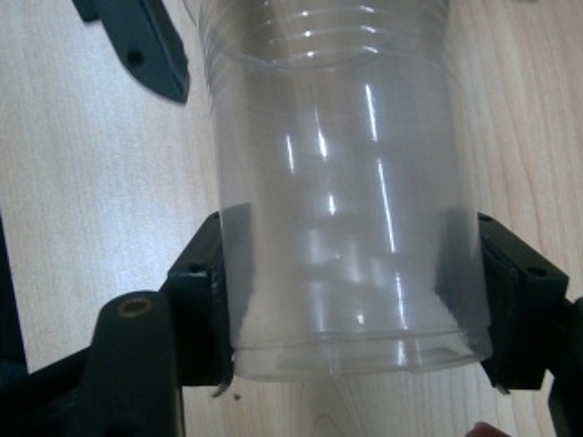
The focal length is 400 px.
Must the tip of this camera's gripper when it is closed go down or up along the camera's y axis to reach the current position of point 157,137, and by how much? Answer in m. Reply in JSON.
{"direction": "up", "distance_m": 0.046}

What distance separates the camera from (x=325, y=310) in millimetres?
69

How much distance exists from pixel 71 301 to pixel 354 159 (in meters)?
0.163

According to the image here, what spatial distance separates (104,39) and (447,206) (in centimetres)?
17.5

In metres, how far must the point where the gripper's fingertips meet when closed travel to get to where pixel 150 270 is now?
0.107

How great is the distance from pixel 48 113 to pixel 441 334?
18.7 cm

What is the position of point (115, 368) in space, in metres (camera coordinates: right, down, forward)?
(-0.024, 0.021, 0.055)

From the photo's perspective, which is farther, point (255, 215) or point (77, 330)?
point (77, 330)

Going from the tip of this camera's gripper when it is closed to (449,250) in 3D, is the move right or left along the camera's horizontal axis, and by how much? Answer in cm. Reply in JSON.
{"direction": "right", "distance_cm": 1.7}

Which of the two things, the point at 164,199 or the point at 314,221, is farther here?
the point at 164,199

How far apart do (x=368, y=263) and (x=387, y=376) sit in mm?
146

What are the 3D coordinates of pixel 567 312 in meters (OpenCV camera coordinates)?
(0.050, 0.017, 0.069)

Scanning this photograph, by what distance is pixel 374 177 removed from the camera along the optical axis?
0.071m

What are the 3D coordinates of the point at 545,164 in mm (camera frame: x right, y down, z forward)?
(134, -28, 202)

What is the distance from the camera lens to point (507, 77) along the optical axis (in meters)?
0.200

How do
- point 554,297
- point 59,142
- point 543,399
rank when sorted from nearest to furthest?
point 554,297, point 59,142, point 543,399

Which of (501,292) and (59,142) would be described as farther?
(59,142)

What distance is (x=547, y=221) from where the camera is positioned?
202mm

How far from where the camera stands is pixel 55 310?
18.1 cm

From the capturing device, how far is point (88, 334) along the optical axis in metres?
0.182

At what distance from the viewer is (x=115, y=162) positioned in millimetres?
182

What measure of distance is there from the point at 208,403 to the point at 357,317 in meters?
0.146

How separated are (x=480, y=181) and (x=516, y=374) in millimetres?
142

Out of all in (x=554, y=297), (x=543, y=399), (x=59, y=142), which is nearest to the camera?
(x=554, y=297)

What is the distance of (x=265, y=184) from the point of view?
0.075 meters

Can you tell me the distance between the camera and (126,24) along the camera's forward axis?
7.5 cm

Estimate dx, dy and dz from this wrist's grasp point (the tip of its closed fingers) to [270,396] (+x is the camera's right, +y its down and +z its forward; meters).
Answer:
(-0.023, 0.077, 0.077)
